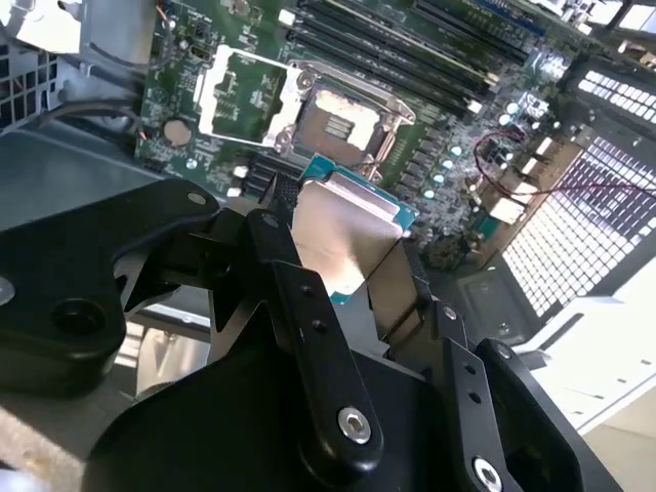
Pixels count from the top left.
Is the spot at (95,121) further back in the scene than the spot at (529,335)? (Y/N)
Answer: Y.
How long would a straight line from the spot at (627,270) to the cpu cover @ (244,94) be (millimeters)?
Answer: It's about 270 mm.
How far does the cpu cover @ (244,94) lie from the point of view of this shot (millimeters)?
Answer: Its depth is about 298 mm.
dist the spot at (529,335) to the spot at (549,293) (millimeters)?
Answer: My estimate is 33 mm.
